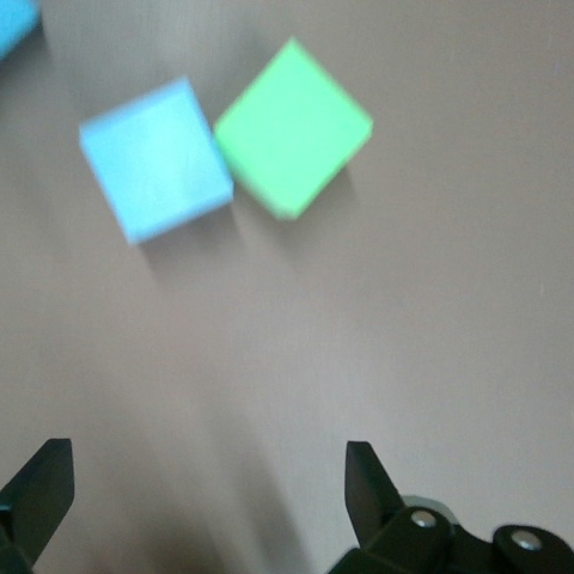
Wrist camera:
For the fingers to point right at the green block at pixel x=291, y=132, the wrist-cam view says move up.
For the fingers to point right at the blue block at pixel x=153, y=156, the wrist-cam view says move up.
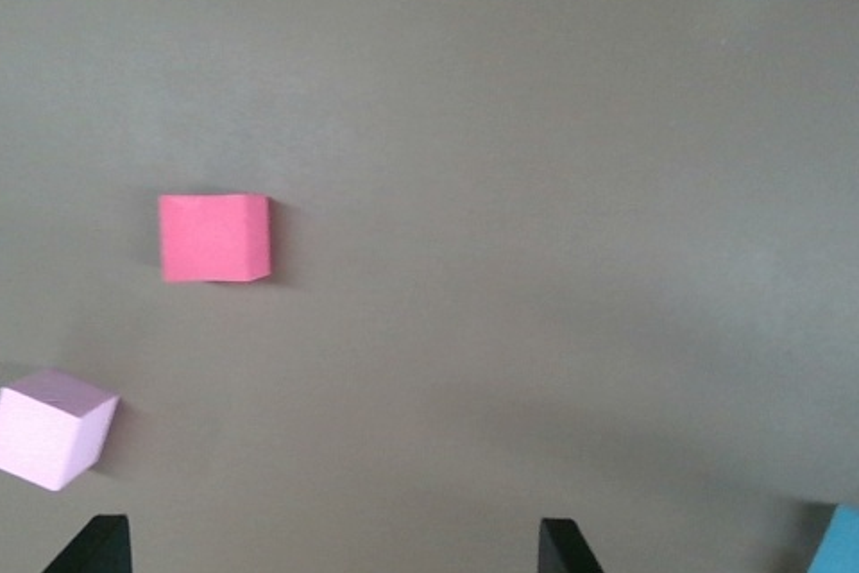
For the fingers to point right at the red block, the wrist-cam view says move up.
